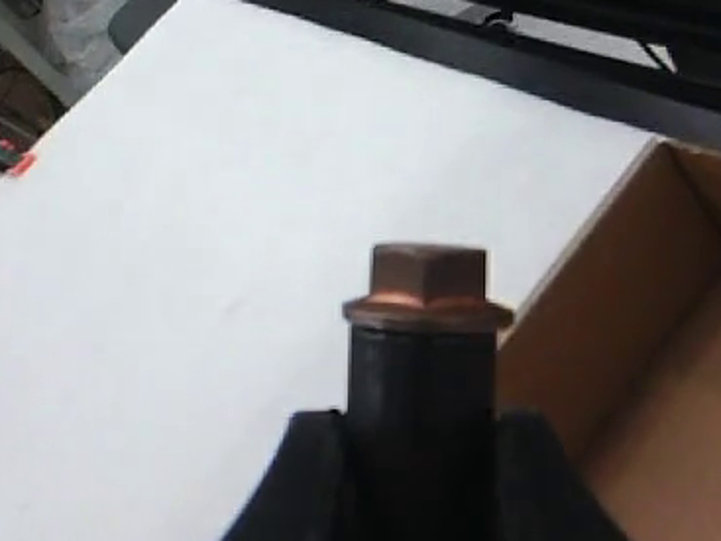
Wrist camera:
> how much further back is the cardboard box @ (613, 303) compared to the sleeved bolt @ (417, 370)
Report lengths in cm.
13.9
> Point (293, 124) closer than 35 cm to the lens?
no
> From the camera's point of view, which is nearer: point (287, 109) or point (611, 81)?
point (611, 81)
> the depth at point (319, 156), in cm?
43.6
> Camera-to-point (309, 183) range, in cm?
42.5
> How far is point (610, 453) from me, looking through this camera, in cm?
25.4
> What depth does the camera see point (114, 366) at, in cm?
42.7
